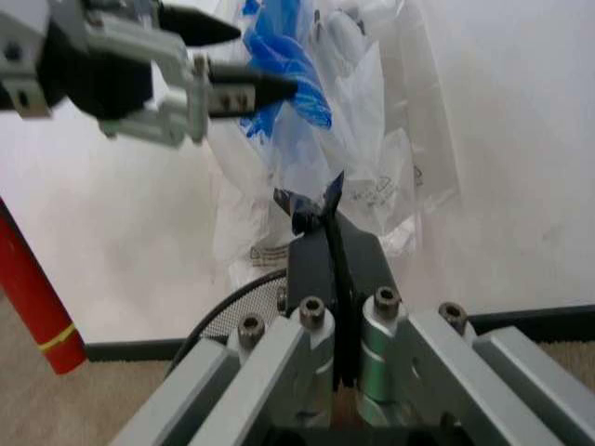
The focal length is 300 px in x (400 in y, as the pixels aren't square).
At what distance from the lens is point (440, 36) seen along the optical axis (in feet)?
1.277

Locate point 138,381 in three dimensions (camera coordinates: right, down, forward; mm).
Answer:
(-406, 305, 780)

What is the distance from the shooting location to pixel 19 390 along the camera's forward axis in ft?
2.976

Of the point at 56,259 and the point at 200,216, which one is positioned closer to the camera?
the point at 200,216

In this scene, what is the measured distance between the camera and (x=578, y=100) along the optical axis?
37.7cm

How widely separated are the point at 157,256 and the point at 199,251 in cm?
11.2

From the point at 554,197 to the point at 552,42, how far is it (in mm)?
160

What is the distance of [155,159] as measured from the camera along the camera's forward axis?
57.1 centimetres

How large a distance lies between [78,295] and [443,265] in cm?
87.9

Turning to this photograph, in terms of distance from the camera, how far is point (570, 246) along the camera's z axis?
44.1cm

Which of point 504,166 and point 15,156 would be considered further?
point 15,156

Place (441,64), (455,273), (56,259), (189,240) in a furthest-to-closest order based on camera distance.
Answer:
1. (56,259)
2. (189,240)
3. (455,273)
4. (441,64)

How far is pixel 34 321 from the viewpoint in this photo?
82.1 centimetres

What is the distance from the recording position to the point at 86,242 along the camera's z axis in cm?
71.1

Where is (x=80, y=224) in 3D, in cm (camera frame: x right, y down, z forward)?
(-49.5, -0.2, 69.3)

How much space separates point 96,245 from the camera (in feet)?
2.317

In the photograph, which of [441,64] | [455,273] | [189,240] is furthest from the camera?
[189,240]

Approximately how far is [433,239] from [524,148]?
15.4 centimetres

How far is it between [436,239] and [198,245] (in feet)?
1.481

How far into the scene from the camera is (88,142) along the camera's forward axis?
1.965 ft

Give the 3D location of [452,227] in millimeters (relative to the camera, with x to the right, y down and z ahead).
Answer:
(252, 2, 475)

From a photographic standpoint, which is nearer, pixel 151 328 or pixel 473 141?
pixel 473 141

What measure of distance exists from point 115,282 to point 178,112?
0.708 meters
